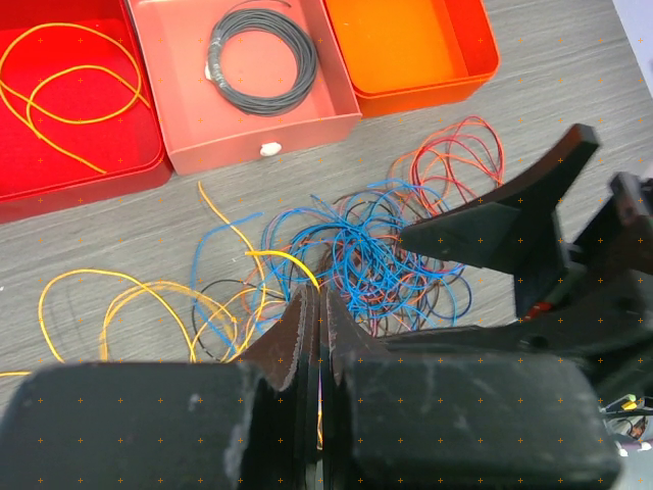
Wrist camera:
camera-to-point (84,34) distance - 15.5 inches
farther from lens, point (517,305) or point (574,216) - point (574,216)
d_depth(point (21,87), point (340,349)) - 11.4 inches
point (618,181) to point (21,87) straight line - 19.0 inches
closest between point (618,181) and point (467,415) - point (467,415)
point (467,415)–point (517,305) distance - 9.0 inches
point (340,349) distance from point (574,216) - 20.8 inches
